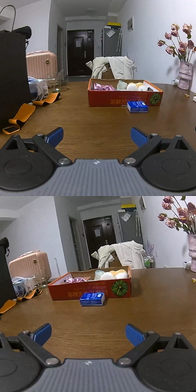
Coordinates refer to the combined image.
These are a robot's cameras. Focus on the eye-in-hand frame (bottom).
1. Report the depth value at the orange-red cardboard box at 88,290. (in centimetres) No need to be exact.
45 cm
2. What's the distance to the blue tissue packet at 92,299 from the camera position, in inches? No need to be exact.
16 in
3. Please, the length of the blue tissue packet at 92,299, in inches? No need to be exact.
3 in
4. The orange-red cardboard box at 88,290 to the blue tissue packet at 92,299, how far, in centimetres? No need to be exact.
6 cm
